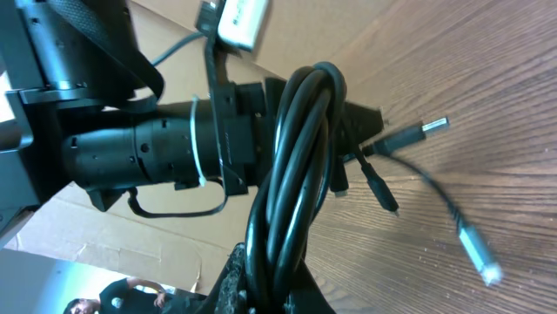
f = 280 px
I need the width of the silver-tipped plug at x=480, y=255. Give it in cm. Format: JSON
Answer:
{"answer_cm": 1.7}
